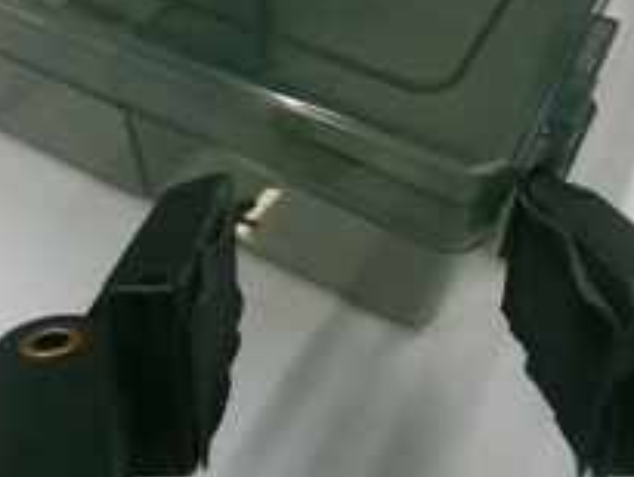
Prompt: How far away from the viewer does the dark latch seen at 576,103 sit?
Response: Estimated at 11.6 cm.

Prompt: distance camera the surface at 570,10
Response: It's about 11.7 cm away.

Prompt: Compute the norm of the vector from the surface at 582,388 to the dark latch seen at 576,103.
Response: Approximately 5.6 cm.

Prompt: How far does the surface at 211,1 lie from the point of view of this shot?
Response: I'd say 11.8 cm.

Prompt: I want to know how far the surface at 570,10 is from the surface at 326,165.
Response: Around 5.4 cm, point to point.

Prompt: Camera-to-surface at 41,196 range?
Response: Estimated at 14.7 cm.

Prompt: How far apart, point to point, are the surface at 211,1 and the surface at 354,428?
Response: Around 7.9 cm, point to point.

